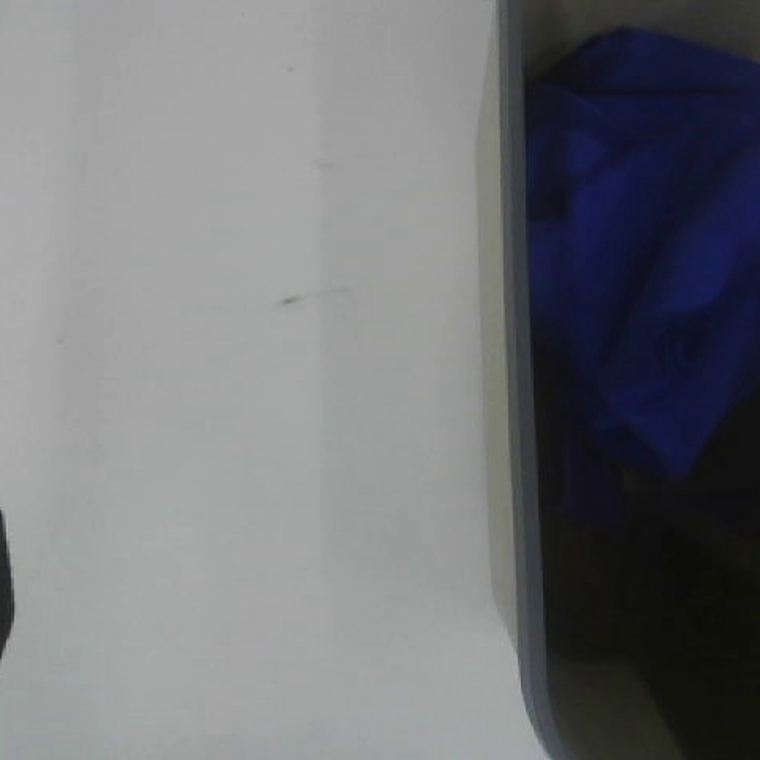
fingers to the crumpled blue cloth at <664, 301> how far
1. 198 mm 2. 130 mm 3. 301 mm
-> 3
